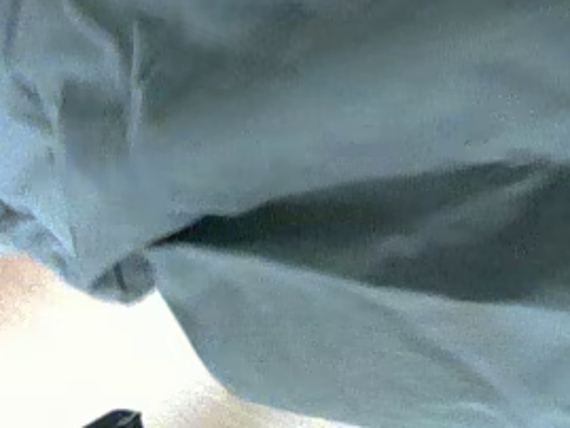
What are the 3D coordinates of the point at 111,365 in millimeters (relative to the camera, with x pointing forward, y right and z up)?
(397, -90, -81)

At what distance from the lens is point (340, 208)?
24.9 cm

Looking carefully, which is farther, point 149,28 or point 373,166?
point 149,28

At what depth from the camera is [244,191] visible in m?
0.269

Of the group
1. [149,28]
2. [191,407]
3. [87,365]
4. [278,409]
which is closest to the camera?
[149,28]

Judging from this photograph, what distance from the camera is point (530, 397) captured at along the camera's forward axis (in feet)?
0.709

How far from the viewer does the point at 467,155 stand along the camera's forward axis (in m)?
0.211

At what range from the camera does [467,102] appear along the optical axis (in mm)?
202

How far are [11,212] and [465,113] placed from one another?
0.934 feet

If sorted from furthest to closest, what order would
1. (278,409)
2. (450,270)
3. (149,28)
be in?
(278,409), (149,28), (450,270)

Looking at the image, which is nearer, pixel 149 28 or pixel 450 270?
pixel 450 270

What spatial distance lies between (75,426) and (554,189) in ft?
1.150

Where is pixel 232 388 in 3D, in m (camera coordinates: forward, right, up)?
(0.310, -0.021, -0.075)

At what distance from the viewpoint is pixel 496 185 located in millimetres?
208

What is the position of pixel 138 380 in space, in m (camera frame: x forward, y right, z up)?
(0.382, -0.073, -0.086)

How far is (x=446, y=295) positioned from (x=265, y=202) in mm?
82

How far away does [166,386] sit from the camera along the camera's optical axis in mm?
368

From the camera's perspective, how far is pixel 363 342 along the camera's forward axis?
0.828ft

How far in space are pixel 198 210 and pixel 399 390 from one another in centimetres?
10.6

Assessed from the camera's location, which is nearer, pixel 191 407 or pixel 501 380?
pixel 501 380

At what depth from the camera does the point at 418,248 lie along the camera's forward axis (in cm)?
22.7

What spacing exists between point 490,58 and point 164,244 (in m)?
0.165
